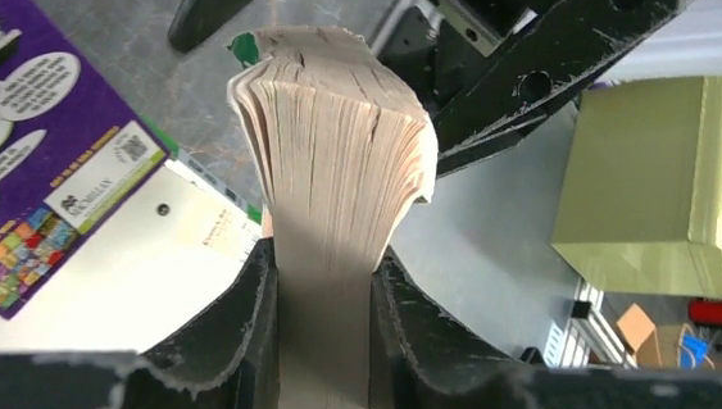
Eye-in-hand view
Query: The spot at (282, 287) to the spot at (681, 142), how far?
[A] 18 cm
[B] 37 cm
[C] 76 cm
Result: C
Query: Measure the straight-line distance from the spot at (539, 340) to the spot at (81, 304).
[A] 60 cm
[B] 31 cm
[C] 16 cm
Result: A
Query: What's the range from the camera to the spot at (282, 287)?
[A] 11 cm
[B] 21 cm
Result: A
Query: depth from camera for the spot at (9, 328)
[A] 31 cm
[B] 58 cm
Result: A
Query: What's the camera depth reading for the spot at (491, 40)?
[A] 14 cm
[B] 21 cm
Result: B
Query: Say how far the spot at (53, 244) is from the spot at (491, 40).
[A] 15 cm
[B] 8 cm
[C] 25 cm
Result: C
Query: Guess how far the spot at (53, 244) is from the lens.
[A] 30 cm
[B] 57 cm
[C] 110 cm
[D] 15 cm
Result: A
